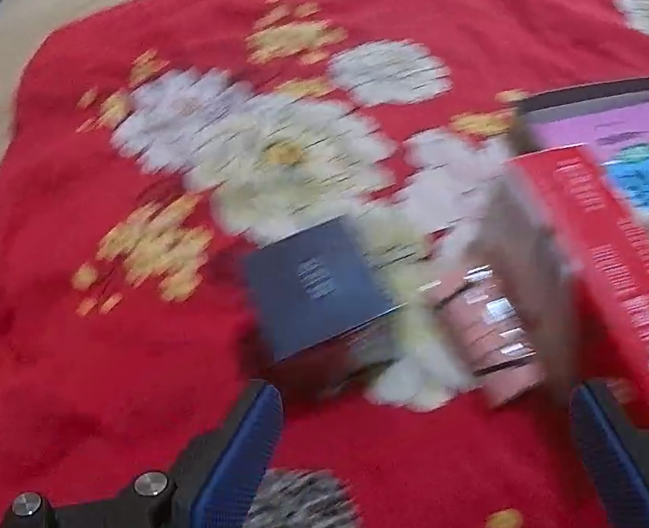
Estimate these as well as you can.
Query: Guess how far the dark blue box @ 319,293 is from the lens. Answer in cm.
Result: 26.5 cm
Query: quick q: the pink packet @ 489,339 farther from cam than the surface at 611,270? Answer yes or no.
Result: yes
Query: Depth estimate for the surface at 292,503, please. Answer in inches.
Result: 9.8 in
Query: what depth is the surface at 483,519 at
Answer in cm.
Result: 24.4 cm
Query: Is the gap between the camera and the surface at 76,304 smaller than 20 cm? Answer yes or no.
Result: no
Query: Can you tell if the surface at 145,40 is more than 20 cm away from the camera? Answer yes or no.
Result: yes
